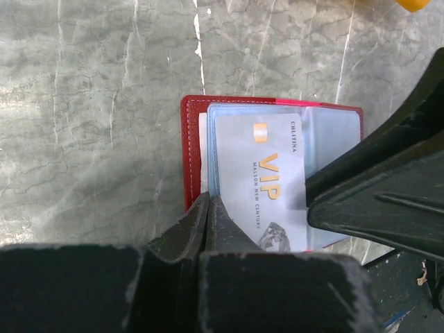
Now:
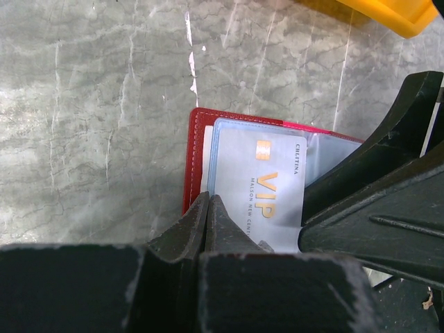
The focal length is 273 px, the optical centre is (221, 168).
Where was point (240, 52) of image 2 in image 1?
[245, 18]
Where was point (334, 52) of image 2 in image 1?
[338, 24]
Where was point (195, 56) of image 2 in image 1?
[200, 19]
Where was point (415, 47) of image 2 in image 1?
[418, 25]
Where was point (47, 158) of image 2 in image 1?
[50, 114]
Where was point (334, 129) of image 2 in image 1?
[336, 102]
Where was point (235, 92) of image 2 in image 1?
[240, 59]
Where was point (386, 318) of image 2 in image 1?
[382, 292]
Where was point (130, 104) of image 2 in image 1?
[135, 64]
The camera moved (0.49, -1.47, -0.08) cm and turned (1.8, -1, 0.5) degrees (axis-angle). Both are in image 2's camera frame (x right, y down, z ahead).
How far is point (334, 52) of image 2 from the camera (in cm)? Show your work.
Match in image 1: (338, 24)
Lens distortion: small
With the camera's turn undone = (338, 24) rotated by (-1.8, 1, -0.5) degrees = (341, 33)
Disparity in y = 33 - 52 = -19 px
Pixels from centre = 33 - 168 = -135 px
Depth = (focal length * move down - pixels from centre * move ahead) / disparity = (273 * (-1.47) - (-135) * (-0.08)) / (-19) = (-401.31 - 10.8) / (-19) = -412.11 / (-19) = 21.7 cm
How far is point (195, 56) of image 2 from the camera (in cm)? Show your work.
Match in image 1: (200, 19)
Lens distortion: small
With the camera's turn undone = (200, 19) rotated by (-1.8, 1, -0.5) degrees = (204, 30)
Disparity in y = 30 - 56 = -26 px
Pixels from centre = 30 - 168 = -138 px
Depth = (focal length * move down - pixels from centre * move ahead) / disparity = (273 * (-1.47) - (-138) * (-0.08)) / (-26) = (-401.31 - 11.04) / (-26) = -412.35 / (-26) = 15.9 cm
